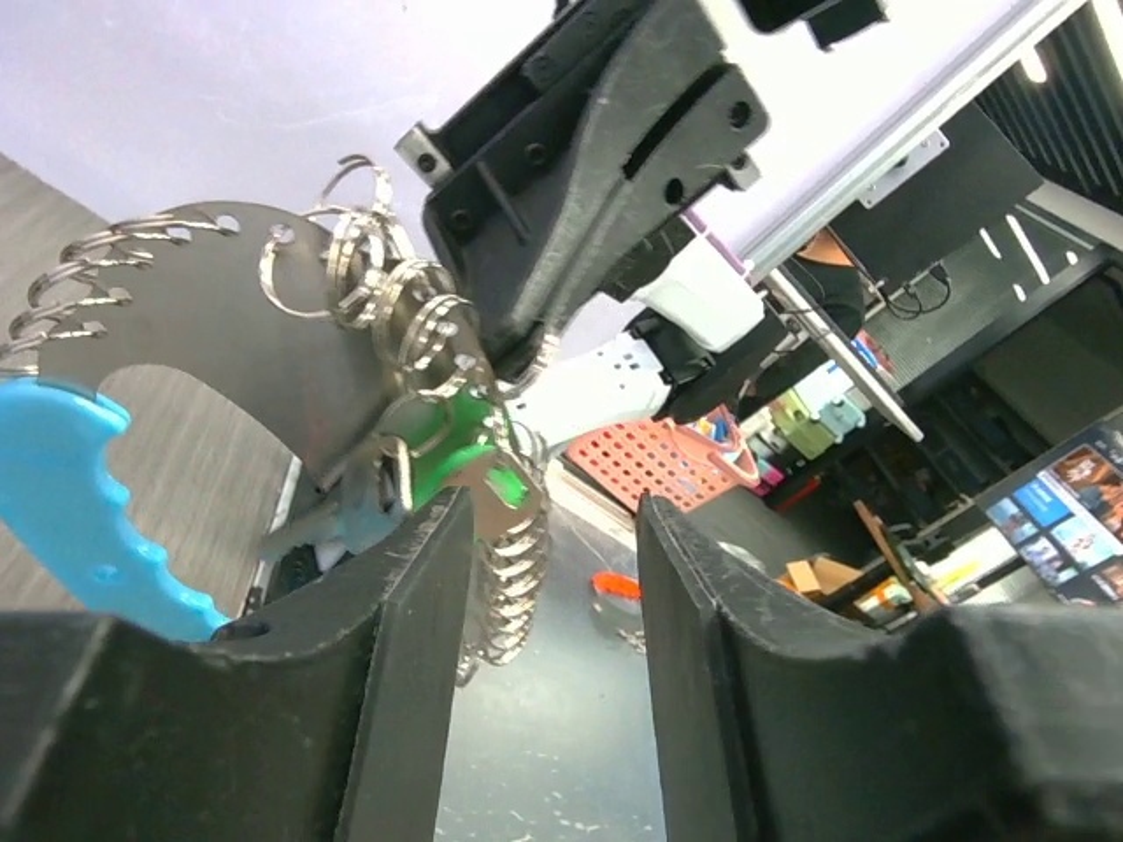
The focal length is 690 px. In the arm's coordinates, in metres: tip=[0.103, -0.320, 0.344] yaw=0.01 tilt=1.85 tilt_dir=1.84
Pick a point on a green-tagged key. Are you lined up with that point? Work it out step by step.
Green-tagged key: at (453, 439)
Where the gripper would land if it went straight down: below the image
Gap right in the image ≈ -0.023 m
Gap up in the image ≈ 0.009 m
Image right, in the arm's axes = (cos(yaw), sin(yaw)) = (cos(0.01), sin(0.01)) = (1.000, 0.010)
Image up, in the arm's axes = (-sin(yaw), cos(yaw)) = (-0.010, 1.000)
Move = gap right * image right + gap up * image up = -0.023 * (1.000, 0.010) + 0.009 * (-0.010, 1.000) = (-0.023, 0.009) m
Target = tip + move = (0.103, -0.320) + (-0.023, 0.009) = (0.080, -0.311) m
Length of the move = sqrt((-0.023)^2 + 0.009^2) = 0.025 m
Lined up (within 0.02 m)? 0.025 >= 0.02, so no
